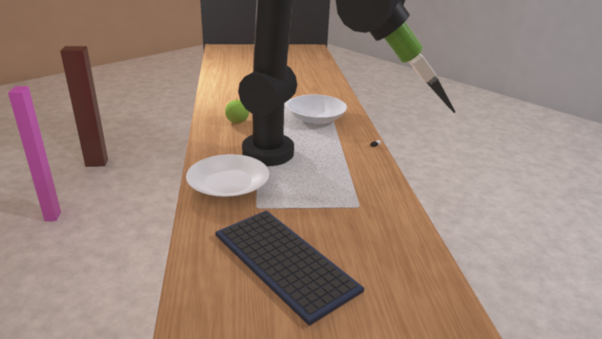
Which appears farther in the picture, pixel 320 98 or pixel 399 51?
pixel 320 98

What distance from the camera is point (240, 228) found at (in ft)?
3.25

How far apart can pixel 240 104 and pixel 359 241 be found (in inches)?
25.25

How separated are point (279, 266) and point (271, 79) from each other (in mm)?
471

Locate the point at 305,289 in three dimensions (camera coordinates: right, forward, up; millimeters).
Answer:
(8, 842, -212)

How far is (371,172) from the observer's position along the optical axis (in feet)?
4.08

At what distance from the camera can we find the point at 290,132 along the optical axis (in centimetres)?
143.0

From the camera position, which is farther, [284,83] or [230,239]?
[284,83]

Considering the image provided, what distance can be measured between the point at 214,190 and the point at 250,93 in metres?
0.25

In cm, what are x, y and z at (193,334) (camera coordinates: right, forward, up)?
(-17.3, 76.9, -26.6)

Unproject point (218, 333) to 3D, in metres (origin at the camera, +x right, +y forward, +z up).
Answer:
(-0.133, 0.772, -0.266)

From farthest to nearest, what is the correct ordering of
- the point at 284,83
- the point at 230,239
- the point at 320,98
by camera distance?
1. the point at 320,98
2. the point at 284,83
3. the point at 230,239

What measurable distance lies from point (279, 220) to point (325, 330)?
11.59 inches

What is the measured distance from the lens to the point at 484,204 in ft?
8.58

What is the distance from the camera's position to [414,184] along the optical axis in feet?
9.08

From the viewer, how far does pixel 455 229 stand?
2.41m

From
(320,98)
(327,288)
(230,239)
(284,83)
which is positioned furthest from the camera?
(320,98)

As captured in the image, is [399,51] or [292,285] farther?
[399,51]

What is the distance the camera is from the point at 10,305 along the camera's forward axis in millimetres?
1867

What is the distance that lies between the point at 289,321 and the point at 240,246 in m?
0.20

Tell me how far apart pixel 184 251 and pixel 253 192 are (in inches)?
9.85

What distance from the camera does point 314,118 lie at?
1.42 m

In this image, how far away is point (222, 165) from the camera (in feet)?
4.01
